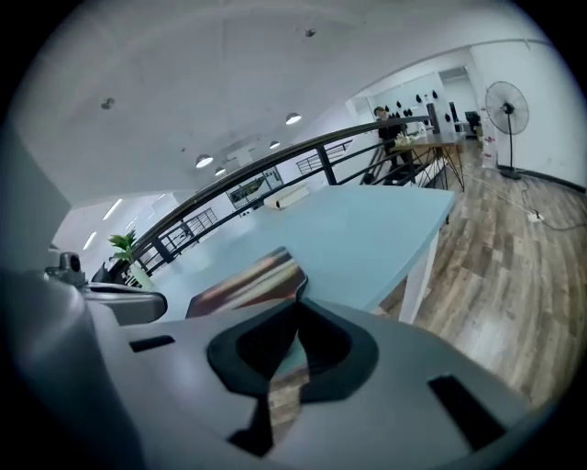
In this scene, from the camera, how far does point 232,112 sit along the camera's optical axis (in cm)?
326.7

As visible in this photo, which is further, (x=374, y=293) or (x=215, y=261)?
(x=215, y=261)

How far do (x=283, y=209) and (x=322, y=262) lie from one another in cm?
36.7

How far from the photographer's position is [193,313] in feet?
0.65

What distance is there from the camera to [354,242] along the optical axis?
0.21 metres

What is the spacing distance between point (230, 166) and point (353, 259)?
7.32m

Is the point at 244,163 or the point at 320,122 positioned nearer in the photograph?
the point at 320,122

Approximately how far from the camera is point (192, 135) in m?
3.05

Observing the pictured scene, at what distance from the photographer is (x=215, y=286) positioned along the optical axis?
0.828 feet

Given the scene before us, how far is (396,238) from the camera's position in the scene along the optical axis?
17.3 centimetres

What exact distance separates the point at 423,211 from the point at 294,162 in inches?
330.31

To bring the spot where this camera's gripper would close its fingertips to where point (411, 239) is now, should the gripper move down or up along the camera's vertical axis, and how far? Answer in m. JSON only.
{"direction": "up", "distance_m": 0.042}

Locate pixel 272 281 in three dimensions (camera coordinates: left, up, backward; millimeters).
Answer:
(39, -78, -203)

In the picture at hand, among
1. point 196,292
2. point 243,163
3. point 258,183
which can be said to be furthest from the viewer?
point 258,183

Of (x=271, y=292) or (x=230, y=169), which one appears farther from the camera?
(x=230, y=169)

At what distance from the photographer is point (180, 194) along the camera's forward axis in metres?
4.33

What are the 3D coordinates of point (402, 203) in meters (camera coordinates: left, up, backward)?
(-0.208, 0.055, -0.237)

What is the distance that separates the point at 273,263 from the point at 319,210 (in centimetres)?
20.4

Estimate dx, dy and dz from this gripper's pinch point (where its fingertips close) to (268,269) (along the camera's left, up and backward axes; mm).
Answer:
(46, -15, -128)

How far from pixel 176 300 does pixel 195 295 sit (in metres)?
0.09

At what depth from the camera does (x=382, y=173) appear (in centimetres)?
300.4

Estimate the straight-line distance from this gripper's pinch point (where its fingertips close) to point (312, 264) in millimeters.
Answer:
101

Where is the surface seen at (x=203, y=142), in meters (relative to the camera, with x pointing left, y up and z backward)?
(3.315, 3.068, -3.754)

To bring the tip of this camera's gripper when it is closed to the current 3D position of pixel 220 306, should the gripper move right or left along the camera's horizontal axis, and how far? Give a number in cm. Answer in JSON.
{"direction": "left", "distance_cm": 12.3}

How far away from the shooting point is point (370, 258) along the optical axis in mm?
167

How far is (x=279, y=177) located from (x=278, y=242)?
798.6 centimetres

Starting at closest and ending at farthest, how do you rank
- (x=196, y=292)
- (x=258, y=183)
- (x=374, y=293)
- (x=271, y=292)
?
(x=374, y=293) < (x=271, y=292) < (x=196, y=292) < (x=258, y=183)
